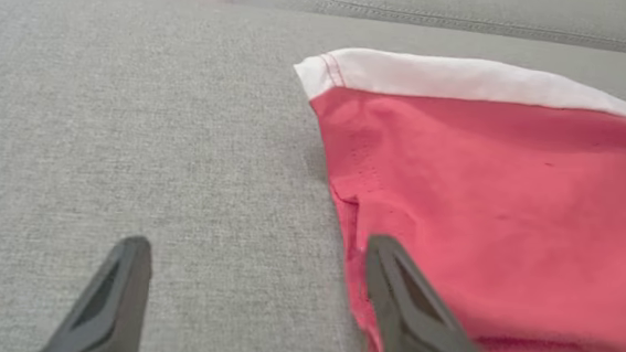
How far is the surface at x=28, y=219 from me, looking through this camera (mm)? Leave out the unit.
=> 169
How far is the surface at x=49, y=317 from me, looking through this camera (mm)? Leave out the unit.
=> 143
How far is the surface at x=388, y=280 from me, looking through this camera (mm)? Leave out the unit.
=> 94
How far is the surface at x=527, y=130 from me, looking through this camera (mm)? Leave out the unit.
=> 233
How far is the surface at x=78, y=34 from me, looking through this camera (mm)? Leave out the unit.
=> 289
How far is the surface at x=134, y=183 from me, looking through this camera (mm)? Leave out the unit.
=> 193
